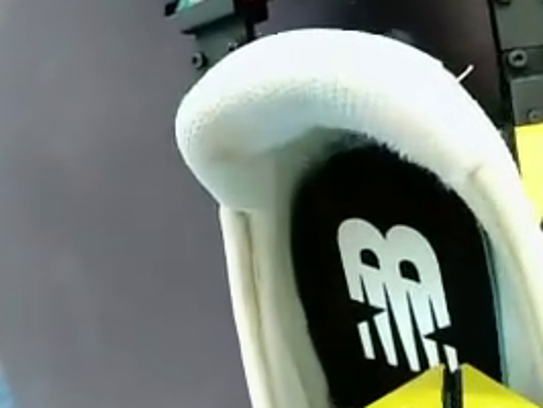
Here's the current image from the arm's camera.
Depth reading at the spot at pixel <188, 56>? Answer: 8.5 inches.
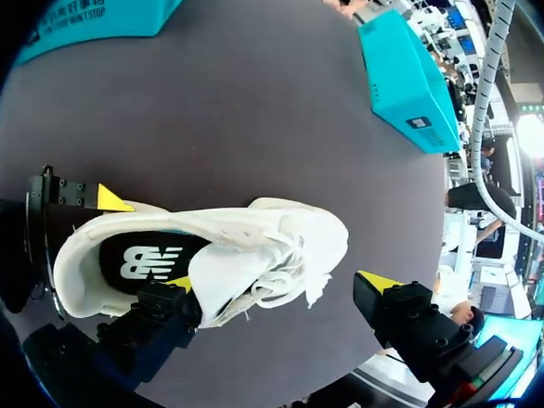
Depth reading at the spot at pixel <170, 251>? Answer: 5.9 inches.
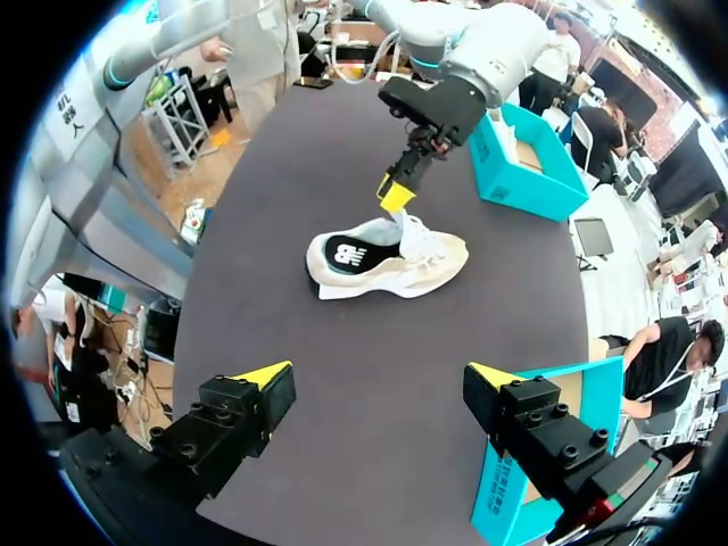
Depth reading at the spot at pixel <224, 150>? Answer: 57.9 inches.
